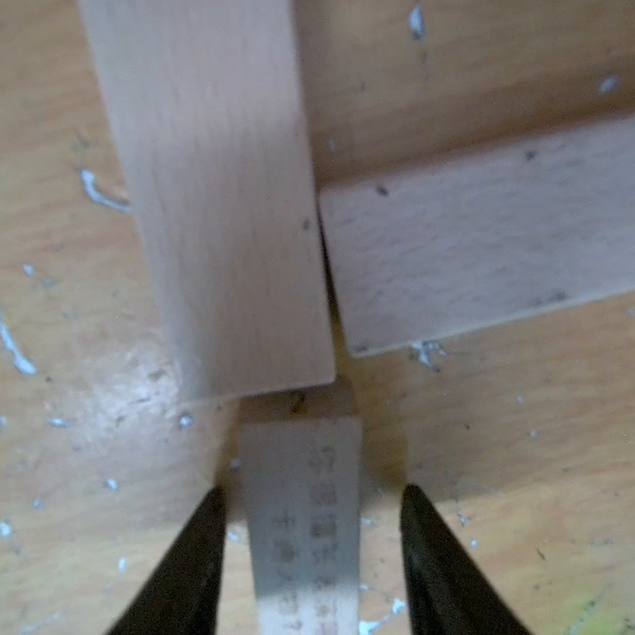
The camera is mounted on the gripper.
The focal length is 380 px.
- Whether the plain plank at [538, 225] is to the gripper's right. Answer in JSON.
- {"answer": true}
